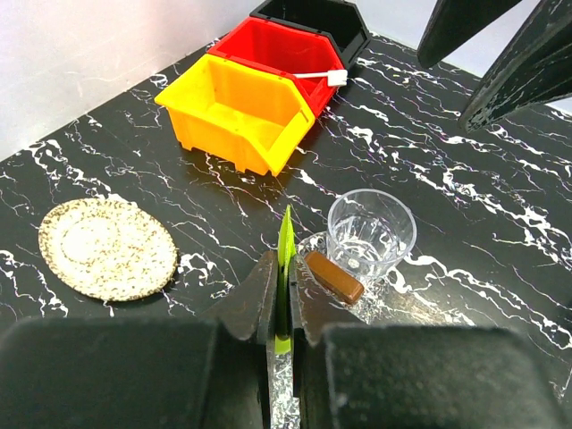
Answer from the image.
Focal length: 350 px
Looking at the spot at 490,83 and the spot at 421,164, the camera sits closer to the spot at 490,83.
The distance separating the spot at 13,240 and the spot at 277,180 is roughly 33.2 cm.
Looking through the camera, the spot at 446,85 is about 59.7 cm away.
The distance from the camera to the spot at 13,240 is 41.6 cm.
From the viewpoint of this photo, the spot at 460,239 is 42.9 cm away.
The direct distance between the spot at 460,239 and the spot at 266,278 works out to 38.7 cm.
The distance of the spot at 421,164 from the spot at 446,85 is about 20.0 cm.
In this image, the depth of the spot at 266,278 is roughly 11.1 cm.
